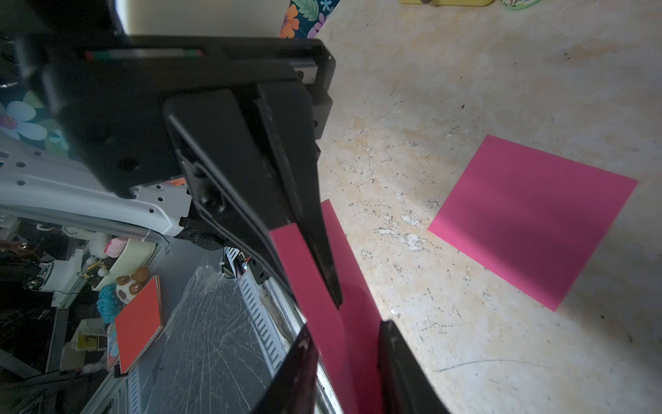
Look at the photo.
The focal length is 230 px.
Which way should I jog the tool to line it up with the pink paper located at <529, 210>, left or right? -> Going by the photo, right.
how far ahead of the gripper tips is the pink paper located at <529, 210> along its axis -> Roughly 16.7 cm.
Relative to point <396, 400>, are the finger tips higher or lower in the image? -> In the image, the finger tips appear higher than point <396, 400>.
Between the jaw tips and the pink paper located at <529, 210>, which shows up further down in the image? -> The jaw tips are further down in the image.
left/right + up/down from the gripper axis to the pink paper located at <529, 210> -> Move the gripper 20.8 cm right and 3.7 cm down.
